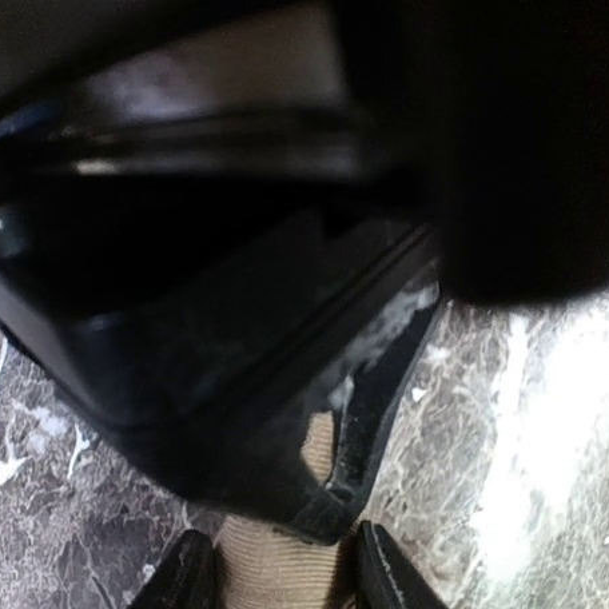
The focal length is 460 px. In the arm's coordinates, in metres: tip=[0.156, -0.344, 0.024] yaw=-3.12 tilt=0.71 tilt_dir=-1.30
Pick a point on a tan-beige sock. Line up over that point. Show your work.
Tan-beige sock: at (274, 569)
Where the gripper would land: (284, 533)
Error right in the picture ≈ 0.000 m
Error up in the picture ≈ -0.005 m
Picture right, in the arm's axes = (cos(yaw), sin(yaw)) = (cos(-3.12), sin(-3.12)) = (-1.000, -0.022)
Picture up, in the arm's axes = (-sin(yaw), cos(yaw)) = (0.022, -1.000)
Move = error right × picture right + error up × picture up = 0.000 × (-1.000, -0.022) + (-0.005) × (0.022, -1.000) = (0.000, 0.005) m
New position = tip + move = (0.156, -0.344) + (0.000, 0.005) = (0.156, -0.339) m
Distance to move = √(0.000² + 0.005²) = 0.005 m
Lined up before the move (within 0.02 m)? 0.005 < 0.02, so yes
